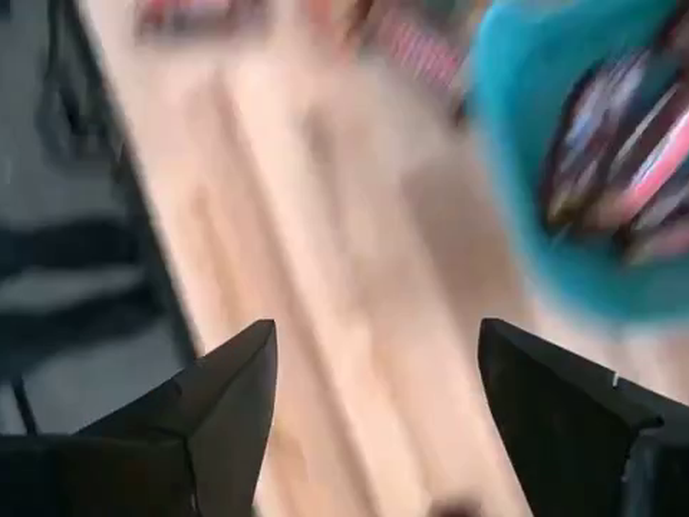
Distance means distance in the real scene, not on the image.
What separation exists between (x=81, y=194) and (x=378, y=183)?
149.9 centimetres

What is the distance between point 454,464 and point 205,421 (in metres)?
0.263

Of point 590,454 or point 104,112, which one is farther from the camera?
point 104,112

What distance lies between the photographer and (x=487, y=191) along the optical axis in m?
0.269

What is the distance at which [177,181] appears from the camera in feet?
1.126

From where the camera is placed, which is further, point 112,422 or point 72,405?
point 72,405

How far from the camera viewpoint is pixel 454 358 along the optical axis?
28.3 centimetres

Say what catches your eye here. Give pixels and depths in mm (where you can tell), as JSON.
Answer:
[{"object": "teal bin", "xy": [547, 244]}, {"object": "dark bars", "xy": [648, 144], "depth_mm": 206}]

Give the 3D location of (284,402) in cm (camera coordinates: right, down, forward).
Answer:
(-4.2, 10.1, 32.6)

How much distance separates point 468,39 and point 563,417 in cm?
23.8

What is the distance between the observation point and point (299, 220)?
31.1cm

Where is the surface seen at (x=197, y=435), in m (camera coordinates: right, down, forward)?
(-0.019, 0.023, 0.061)

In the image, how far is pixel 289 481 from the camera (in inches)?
13.00

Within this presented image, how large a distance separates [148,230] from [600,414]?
34.9cm

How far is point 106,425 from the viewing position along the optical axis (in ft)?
0.197

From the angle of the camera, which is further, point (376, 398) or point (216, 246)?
point (216, 246)

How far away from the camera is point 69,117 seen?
1.035 ft

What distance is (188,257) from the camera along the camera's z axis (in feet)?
1.131
